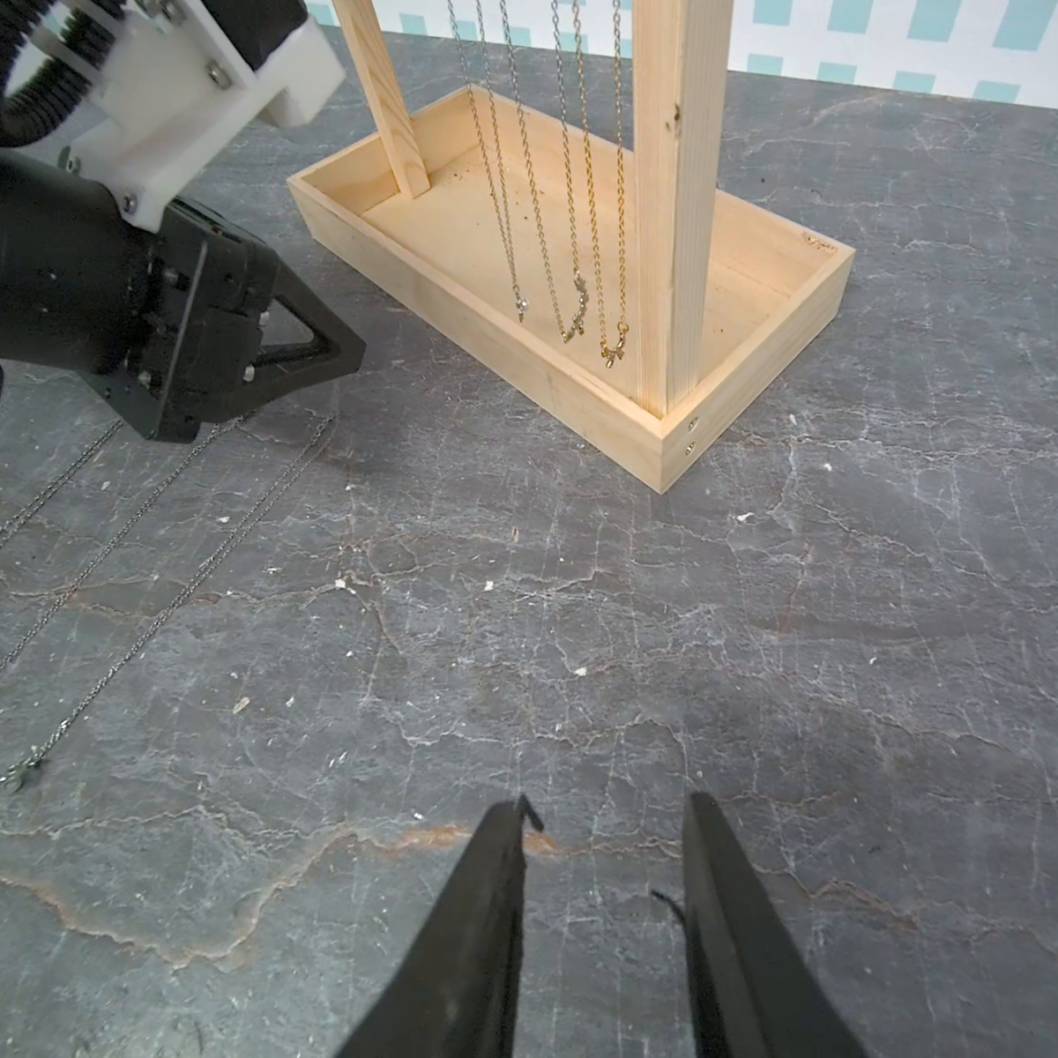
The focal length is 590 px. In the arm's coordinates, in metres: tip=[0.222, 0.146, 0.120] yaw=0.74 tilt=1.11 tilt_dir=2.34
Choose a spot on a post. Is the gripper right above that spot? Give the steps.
Post: pixel (681, 53)
Going straight down, the gripper lands at: (626, 919)
Offset right in the image: about 0.022 m
Offset up in the image: about 0.165 m
Image right, in the arm's axes = (cos(yaw), sin(yaw)) = (cos(0.74), sin(0.74)) = (0.738, 0.674)
Image up, in the arm's axes = (-sin(yaw), cos(yaw)) = (-0.674, 0.738)
Move = offset right * image right + offset up * image up = 0.022 * (0.738, 0.674) + 0.165 * (-0.674, 0.738) = (-0.095, 0.137) m
New position = tip + move = (0.222, 0.146) + (-0.095, 0.137) = (0.127, 0.283) m
Length of the move = sqrt((-0.095)^2 + 0.137^2) = 0.167 m
Lined up (within 0.02 m)? 0.167 >= 0.02, so no
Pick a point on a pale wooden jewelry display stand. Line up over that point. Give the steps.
Pale wooden jewelry display stand: pixel (741, 277)
Going straight down, the gripper lands at: (626, 919)
Offset right in the image: about 0.073 m
Offset up in the image: about 0.295 m
Image right, in the arm's axes = (cos(yaw), sin(yaw)) = (cos(0.74), sin(0.74)) = (0.738, 0.674)
Image up, in the arm's axes = (-sin(yaw), cos(yaw)) = (-0.674, 0.738)
Move = offset right * image right + offset up * image up = 0.073 * (0.738, 0.674) + 0.295 * (-0.674, 0.738) = (-0.145, 0.267) m
New position = tip + move = (0.222, 0.146) + (-0.145, 0.267) = (0.077, 0.413) m
Length of the move = sqrt((-0.145)^2 + 0.267^2) = 0.304 m
Already lined up (within 0.02 m)? 0.304 >= 0.02, so no
